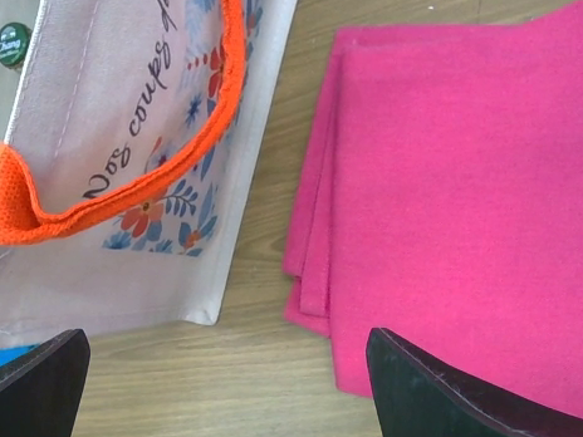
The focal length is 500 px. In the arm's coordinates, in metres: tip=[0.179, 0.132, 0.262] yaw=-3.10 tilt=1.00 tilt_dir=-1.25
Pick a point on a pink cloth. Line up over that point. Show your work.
Pink cloth: at (485, 237)
Spot straight below the gripper: (356, 325)
Gap right in the image ~ 0.085 m
Gap up in the image ~ 0.056 m
Image right, in the arm's axes = (cos(yaw), sin(yaw)) = (cos(-3.10), sin(-3.10)) = (-0.999, -0.042)
Image up, in the arm's axes = (-sin(yaw), cos(yaw)) = (0.042, -0.999)
Move = gap right * image right + gap up * image up = 0.085 * (-0.999, -0.042) + 0.056 * (0.042, -0.999) = (-0.083, -0.060) m
Goal = tip + move = (0.179, 0.132) + (-0.083, -0.060) = (0.096, 0.072) m
Distance to move = sqrt((-0.083)**2 + (-0.060)**2) = 0.102 m
Already lined up (within 0.02 m)? 0.102 >= 0.02, so no
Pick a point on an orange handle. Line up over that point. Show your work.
Orange handle: at (10, 217)
Spot straight below the gripper: (356, 325)
Gap right in the image ~ -0.090 m
Gap up in the image ~ 0.046 m
Image right, in the arm's axes = (cos(yaw), sin(yaw)) = (cos(-3.10), sin(-3.10)) = (-0.999, -0.042)
Image up, in the arm's axes = (-sin(yaw), cos(yaw)) = (0.042, -0.999)
Move = gap right * image right + gap up * image up = -0.090 * (-0.999, -0.042) + 0.046 * (0.042, -0.999) = (0.092, -0.042) m
Goal = tip + move = (0.179, 0.132) + (0.092, -0.042) = (0.271, 0.090) m
Distance to move = sqrt(0.092**2 + (-0.042)**2) = 0.101 m
Already lined up (within 0.02 m)? 0.101 >= 0.02, so no
